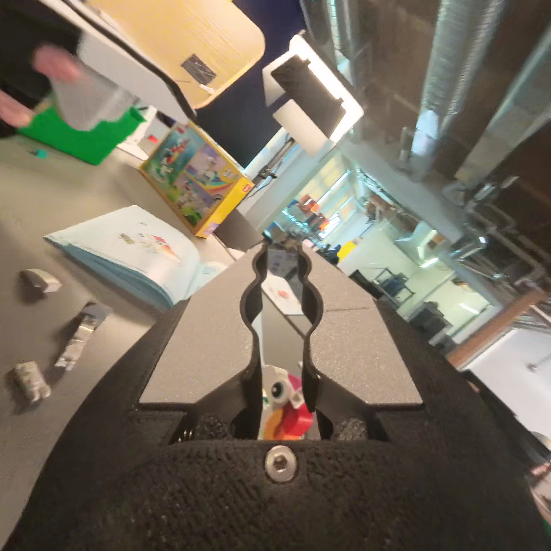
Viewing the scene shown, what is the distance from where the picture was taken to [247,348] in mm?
79

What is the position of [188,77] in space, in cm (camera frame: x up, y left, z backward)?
(40.0, 17.4, -56.2)

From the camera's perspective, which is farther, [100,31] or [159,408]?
[100,31]

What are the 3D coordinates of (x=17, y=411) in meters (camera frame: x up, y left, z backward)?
(-0.065, 0.124, -0.138)

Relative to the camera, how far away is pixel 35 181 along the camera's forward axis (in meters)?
0.285

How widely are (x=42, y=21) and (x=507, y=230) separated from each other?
5481 millimetres

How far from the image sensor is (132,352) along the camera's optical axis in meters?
0.078

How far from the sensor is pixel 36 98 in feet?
0.565

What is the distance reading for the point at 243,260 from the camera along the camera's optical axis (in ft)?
0.388

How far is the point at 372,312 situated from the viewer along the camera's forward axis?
9.0cm

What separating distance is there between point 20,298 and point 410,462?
0.229 metres

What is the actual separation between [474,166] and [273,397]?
13.709 ft

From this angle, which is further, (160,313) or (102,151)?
(102,151)

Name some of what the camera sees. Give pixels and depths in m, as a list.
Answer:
- open pale-blue instruction booklet [132, 249]: 0.286 m

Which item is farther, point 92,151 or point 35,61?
point 92,151

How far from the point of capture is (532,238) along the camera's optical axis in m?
3.917

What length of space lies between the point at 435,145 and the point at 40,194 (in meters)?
4.215

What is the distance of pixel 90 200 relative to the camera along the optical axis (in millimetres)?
337
